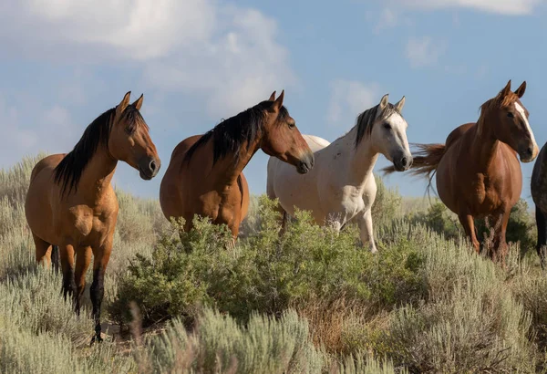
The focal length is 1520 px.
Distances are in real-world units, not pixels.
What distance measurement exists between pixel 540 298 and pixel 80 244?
4459mm

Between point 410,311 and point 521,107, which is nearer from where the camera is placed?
point 410,311

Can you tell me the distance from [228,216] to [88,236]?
178cm

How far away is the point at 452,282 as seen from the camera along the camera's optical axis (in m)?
14.9

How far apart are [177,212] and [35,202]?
1538 mm

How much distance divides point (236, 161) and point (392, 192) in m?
18.4

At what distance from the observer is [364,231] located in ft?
60.2

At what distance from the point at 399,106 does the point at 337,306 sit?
15.7ft

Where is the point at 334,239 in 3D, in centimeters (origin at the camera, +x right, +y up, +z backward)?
(55, -48, -1395)

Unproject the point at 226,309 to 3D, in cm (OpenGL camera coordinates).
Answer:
(-41, -107, -1327)

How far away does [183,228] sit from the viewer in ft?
51.6

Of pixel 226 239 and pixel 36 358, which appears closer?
pixel 36 358

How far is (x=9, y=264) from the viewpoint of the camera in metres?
20.5

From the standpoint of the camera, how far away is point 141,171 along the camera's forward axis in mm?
13547

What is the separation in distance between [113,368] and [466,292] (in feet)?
14.4

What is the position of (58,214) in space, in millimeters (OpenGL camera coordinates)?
(-2067, -268, -14672)

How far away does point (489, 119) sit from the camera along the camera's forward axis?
18109 mm

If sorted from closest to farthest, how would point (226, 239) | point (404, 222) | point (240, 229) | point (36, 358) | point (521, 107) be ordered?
point (36, 358) → point (226, 239) → point (521, 107) → point (404, 222) → point (240, 229)

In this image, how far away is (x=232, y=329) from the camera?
402 inches

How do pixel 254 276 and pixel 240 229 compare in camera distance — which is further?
pixel 240 229

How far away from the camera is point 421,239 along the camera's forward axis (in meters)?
19.5

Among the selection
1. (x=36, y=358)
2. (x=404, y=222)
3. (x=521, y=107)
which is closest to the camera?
(x=36, y=358)

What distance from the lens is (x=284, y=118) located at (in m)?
15.6
